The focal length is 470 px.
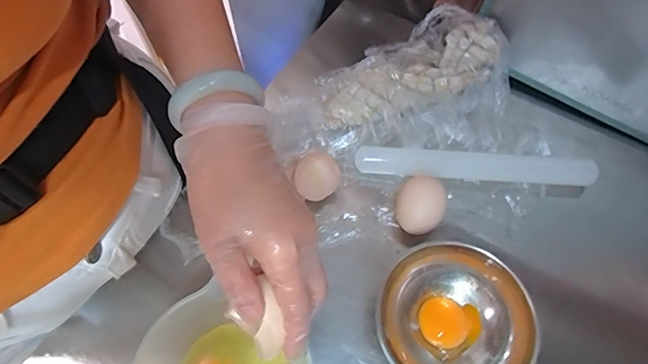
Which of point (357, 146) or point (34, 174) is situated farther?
point (357, 146)

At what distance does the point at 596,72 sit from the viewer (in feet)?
1.466

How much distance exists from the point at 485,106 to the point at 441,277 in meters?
0.182

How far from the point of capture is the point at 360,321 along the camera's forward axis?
411mm

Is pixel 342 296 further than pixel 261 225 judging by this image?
Yes

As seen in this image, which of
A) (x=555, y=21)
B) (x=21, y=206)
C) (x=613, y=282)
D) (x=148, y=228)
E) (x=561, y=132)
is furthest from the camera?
(x=613, y=282)

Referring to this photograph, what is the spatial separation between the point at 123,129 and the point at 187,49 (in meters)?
0.080

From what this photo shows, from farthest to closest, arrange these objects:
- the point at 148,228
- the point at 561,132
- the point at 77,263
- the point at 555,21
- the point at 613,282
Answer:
1. the point at 613,282
2. the point at 561,132
3. the point at 555,21
4. the point at 148,228
5. the point at 77,263

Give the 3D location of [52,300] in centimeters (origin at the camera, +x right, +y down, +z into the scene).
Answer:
(-19.7, 8.6, 32.9)

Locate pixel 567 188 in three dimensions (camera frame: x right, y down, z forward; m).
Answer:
(0.230, 0.006, 0.459)

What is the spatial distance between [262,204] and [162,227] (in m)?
0.198

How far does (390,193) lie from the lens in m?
0.451

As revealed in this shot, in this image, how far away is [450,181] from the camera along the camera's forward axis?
18.15 inches

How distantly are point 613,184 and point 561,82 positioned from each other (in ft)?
0.475

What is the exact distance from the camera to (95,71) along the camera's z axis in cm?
29.3

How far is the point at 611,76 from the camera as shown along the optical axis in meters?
0.442

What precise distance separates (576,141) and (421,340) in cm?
29.4

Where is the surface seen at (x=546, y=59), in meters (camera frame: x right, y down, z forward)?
(0.215, -0.120, 0.462)

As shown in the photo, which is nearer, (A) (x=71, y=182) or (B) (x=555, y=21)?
(A) (x=71, y=182)

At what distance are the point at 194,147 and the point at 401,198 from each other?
0.218 meters

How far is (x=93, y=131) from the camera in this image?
0.977 feet

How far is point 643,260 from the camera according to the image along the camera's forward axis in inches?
24.61

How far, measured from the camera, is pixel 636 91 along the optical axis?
1.443ft
